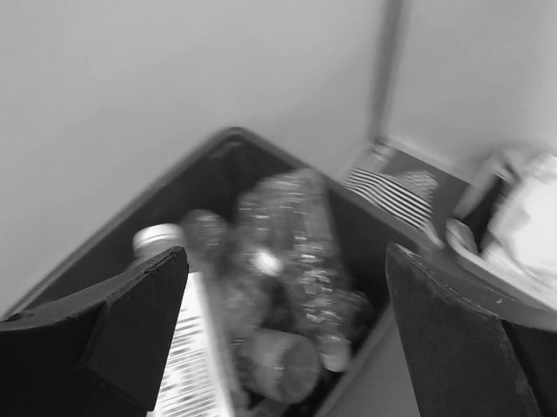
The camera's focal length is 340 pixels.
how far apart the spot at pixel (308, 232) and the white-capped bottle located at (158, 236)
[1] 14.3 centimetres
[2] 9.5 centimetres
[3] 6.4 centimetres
1
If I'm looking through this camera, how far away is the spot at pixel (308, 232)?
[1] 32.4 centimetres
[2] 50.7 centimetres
1
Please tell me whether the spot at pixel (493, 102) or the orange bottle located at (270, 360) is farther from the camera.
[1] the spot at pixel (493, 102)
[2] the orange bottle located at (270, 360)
1
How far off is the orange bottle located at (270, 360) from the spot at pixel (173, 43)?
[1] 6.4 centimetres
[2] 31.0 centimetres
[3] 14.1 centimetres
2
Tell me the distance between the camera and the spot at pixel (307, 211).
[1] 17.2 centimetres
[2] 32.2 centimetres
2
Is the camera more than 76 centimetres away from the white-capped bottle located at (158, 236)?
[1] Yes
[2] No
2
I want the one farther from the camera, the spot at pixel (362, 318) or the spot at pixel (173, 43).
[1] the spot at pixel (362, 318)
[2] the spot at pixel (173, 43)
1
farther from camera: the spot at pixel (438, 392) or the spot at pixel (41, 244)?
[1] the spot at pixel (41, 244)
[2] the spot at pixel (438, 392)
1
